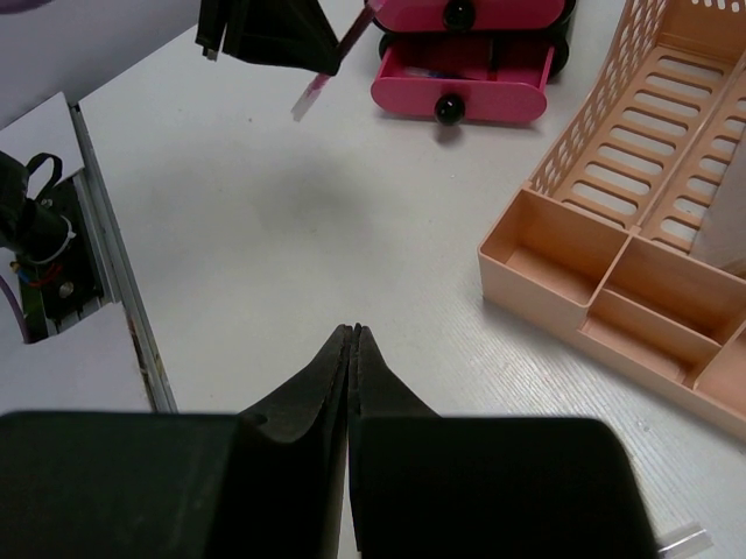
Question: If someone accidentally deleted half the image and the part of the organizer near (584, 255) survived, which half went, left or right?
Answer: left

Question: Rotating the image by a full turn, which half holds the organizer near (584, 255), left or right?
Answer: right

